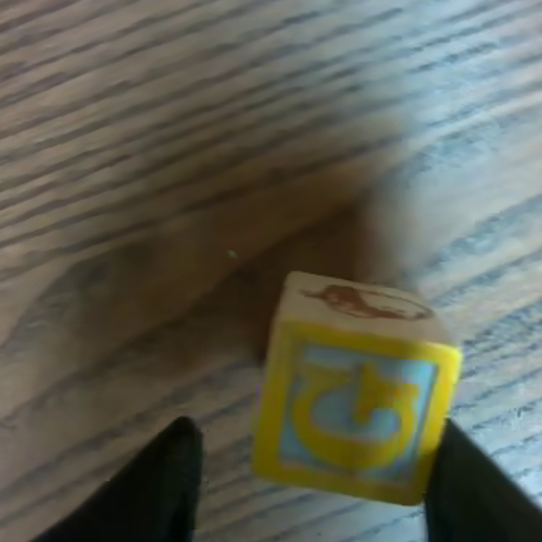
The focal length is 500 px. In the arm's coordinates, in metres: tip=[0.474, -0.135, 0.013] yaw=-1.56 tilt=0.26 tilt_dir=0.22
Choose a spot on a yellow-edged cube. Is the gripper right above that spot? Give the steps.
Yellow-edged cube: pixel (360, 398)
Where the gripper would land: (301, 444)
Error right in the image ≈ 0.010 m
Error up in the image ≈ 0.017 m
Image right, in the arm's axes = (cos(yaw), sin(yaw)) = (cos(-1.56), sin(-1.56)) = (0.011, -1.000)
Image up, in the arm's axes = (-sin(yaw), cos(yaw)) = (1.000, 0.011)
Move = error right × image right + error up × image up = 0.010 × (0.011, -1.000) + 0.017 × (1.000, 0.011) = (0.017, -0.010) m
New position = tip + move = (0.474, -0.135) + (0.017, -0.010) = (0.491, -0.145) m
Length of the move = √(0.017² + (-0.010)²) = 0.01972 m
Lined up (within 0.02 m)? 0.01972 < 0.02, so yes
